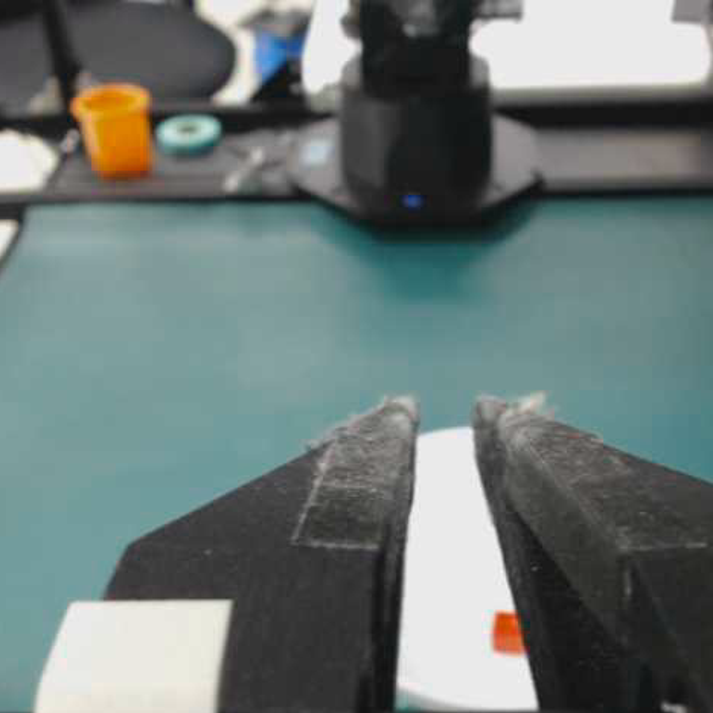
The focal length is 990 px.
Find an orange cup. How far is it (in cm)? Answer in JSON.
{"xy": [115, 128], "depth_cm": 79.5}
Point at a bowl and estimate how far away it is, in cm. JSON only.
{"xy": [445, 579], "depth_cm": 47.0}
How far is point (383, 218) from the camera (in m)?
0.720
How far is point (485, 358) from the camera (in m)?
0.633
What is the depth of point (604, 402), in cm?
59.8
